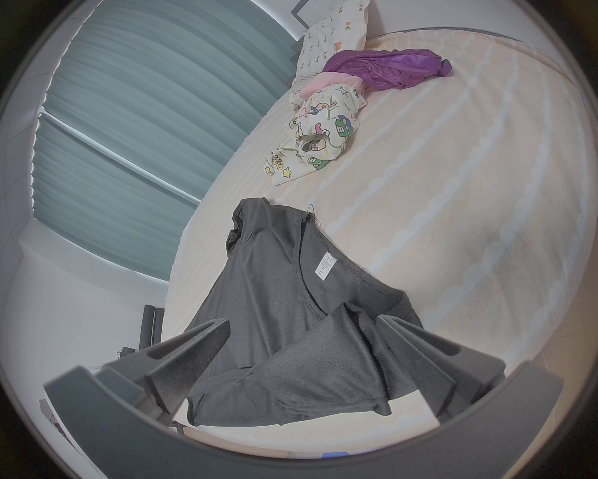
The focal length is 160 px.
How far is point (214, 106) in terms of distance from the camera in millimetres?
1027

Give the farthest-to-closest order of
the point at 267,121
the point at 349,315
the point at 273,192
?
the point at 267,121
the point at 273,192
the point at 349,315

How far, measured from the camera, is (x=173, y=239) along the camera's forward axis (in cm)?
169.6

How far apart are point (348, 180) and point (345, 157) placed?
56mm

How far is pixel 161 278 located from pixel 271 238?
2.77m

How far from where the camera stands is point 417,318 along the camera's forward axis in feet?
0.37

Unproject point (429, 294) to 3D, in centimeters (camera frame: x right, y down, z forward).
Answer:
(11.6, 4.8, 11.5)

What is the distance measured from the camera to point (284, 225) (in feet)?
0.91

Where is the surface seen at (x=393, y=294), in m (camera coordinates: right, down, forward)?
(0.090, 0.052, 0.135)

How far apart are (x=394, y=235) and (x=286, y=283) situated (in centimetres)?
15.7

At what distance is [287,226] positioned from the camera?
10.78 inches

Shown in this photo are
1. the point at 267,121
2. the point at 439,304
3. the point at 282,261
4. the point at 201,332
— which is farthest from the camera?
the point at 267,121

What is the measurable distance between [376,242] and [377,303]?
0.217 feet

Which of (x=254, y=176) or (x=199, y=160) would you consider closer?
(x=254, y=176)

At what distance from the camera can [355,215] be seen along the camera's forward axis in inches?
7.93

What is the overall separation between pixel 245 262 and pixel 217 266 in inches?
7.30

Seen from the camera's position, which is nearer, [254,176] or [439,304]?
[439,304]

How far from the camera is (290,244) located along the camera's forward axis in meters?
0.25

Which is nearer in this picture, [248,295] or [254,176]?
[248,295]

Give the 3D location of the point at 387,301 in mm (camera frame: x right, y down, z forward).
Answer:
(84, 58, 137)

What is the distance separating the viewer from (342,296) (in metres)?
0.17

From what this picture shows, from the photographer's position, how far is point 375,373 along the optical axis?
107 millimetres

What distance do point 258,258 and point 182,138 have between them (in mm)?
1548
